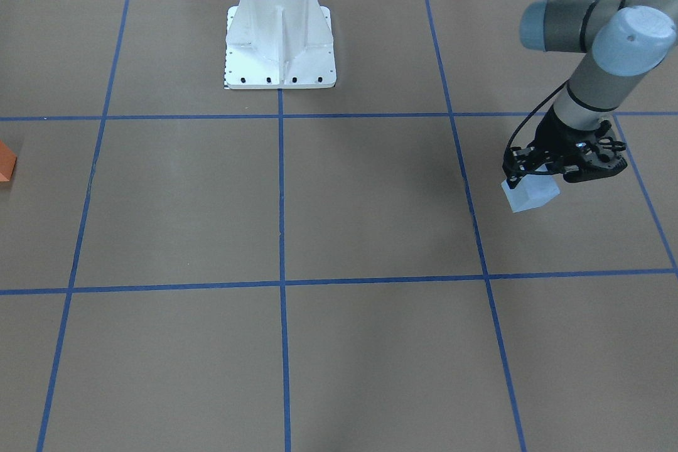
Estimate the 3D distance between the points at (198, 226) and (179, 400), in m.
0.326
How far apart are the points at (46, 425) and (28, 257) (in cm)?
31.0
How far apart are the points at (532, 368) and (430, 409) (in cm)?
20.6
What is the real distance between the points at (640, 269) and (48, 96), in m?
1.333
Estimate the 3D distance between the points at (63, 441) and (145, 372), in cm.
15.8
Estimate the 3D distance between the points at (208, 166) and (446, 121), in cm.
55.6
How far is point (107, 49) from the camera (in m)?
1.057
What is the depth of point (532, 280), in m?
0.858
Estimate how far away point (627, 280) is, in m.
0.873
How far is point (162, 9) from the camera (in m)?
1.118
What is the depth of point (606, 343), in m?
0.814
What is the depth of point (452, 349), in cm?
79.8
